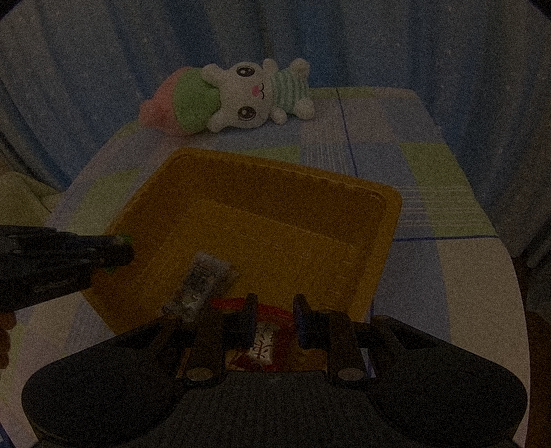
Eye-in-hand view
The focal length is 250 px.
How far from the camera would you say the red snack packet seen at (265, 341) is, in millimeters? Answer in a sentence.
From where the picture was taken, the red snack packet seen at (265, 341) is about 182 millimetres away.
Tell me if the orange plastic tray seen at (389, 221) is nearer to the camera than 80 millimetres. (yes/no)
No.
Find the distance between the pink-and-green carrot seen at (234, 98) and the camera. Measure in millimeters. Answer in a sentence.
Along the camera's viewing axis, the pink-and-green carrot seen at (234, 98) is 374 millimetres out.
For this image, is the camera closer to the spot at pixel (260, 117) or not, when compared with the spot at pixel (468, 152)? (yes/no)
Yes.
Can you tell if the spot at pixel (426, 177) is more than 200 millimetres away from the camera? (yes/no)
Yes.
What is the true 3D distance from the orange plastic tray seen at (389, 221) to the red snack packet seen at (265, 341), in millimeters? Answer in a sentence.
Between the orange plastic tray seen at (389, 221) and the red snack packet seen at (265, 341), the distance is 129 millimetres.
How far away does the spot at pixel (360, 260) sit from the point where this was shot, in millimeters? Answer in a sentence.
From where the picture was taken, the spot at pixel (360, 260) is about 218 millimetres away.
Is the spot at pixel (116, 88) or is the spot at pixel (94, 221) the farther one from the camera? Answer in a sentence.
Between the spot at pixel (116, 88) and the spot at pixel (94, 221), the more distant from the lens is the spot at pixel (116, 88).
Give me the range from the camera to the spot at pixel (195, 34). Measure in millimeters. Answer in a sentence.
Looking through the camera, the spot at pixel (195, 34) is about 509 millimetres away.
